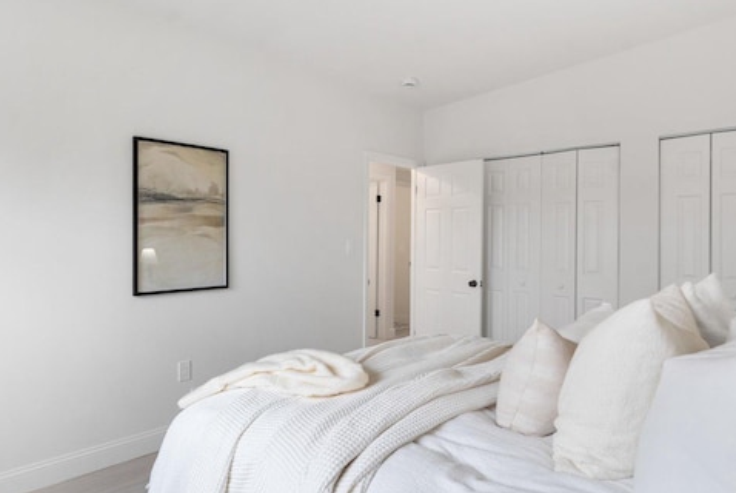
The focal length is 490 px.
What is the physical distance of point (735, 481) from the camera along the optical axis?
29.6 inches

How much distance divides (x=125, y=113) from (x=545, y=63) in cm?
302

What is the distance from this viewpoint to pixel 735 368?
0.80m

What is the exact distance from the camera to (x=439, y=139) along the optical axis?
16.1 ft

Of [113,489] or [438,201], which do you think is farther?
[438,201]

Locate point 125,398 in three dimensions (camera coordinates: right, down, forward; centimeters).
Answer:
(-144, 90, 283)

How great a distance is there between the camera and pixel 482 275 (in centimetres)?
445

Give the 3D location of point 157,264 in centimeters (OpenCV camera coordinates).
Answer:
(-128, 11, 296)

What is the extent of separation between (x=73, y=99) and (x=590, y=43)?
3.32 m

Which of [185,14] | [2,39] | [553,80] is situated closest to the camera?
[2,39]

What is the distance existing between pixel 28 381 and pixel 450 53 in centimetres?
335

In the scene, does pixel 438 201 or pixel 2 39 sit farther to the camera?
pixel 438 201

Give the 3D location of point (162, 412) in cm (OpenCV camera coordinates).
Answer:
(-129, 104, 299)

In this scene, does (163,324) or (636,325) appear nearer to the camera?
(636,325)

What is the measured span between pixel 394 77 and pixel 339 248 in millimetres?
1463

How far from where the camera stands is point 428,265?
192 inches

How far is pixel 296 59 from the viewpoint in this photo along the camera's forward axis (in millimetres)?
3695

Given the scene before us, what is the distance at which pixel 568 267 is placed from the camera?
158 inches

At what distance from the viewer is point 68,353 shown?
103 inches

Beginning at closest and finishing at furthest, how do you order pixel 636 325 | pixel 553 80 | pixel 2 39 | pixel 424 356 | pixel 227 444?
pixel 636 325 < pixel 227 444 < pixel 424 356 < pixel 2 39 < pixel 553 80

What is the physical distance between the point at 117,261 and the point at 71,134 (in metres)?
0.72

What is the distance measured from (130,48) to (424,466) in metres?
2.85

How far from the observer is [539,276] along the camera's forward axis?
13.7ft
